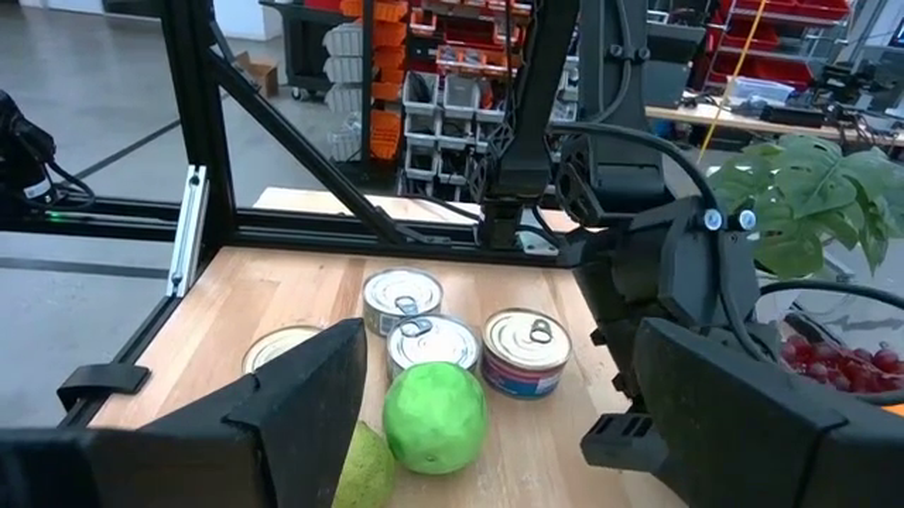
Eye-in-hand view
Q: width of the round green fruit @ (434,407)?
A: 7.4 centimetres.
